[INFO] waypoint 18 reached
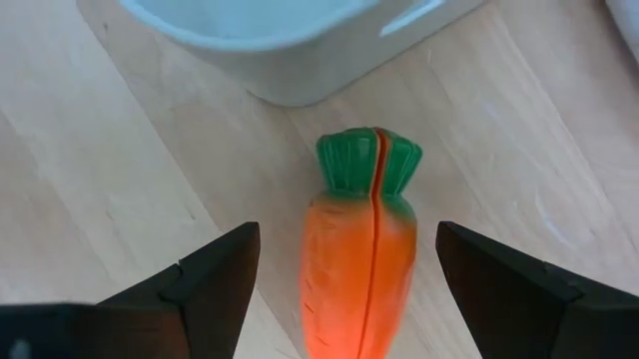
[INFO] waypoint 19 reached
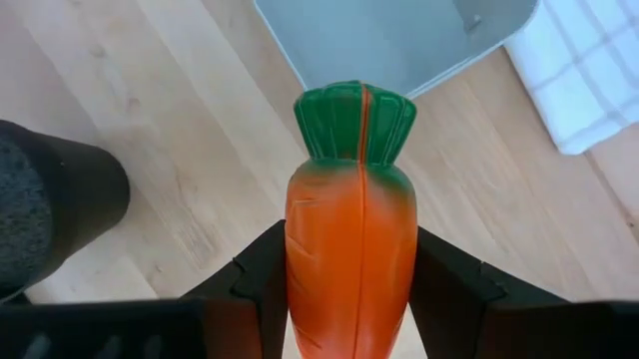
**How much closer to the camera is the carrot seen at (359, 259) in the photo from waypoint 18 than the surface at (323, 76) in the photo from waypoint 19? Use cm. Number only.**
16.9

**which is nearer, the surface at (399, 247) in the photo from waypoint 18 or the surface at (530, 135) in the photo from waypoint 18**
surface at (399, 247) in the photo from waypoint 18

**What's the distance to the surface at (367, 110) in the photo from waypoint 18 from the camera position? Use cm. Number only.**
12.9

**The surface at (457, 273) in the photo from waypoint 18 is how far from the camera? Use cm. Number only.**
9.4

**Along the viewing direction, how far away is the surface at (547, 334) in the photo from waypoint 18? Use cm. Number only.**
6.3

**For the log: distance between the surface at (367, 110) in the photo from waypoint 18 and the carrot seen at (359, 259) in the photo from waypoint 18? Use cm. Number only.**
6.3

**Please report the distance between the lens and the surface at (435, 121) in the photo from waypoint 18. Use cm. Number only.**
12.9

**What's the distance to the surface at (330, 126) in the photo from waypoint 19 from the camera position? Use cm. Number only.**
8.6

